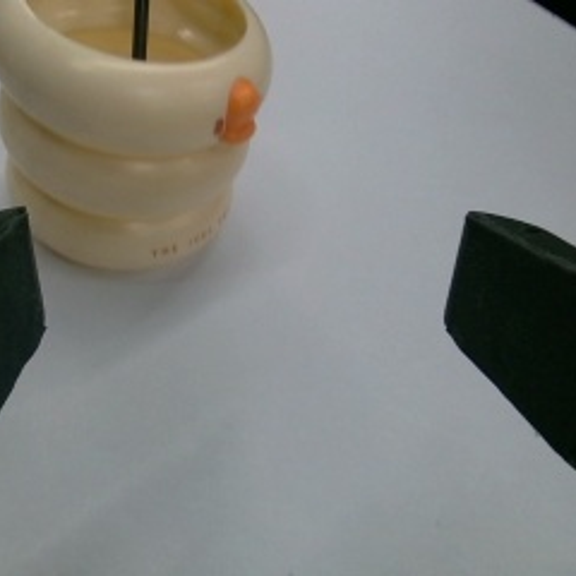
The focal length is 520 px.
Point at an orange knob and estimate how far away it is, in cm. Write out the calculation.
Location: (238, 111)
Opposite edges: (231, 141), (252, 83)
Size in pixels = √((252 - 231)² + (141 - 83)²) = 62 px
Actual size ≈ 2.0 cm
Distance from the camera = focal length × actual size / size in pixels = 520 × 2.0 / 62 = 16.8 cm
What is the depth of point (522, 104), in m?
0.407
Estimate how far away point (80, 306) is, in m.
0.218
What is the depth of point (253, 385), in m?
0.215
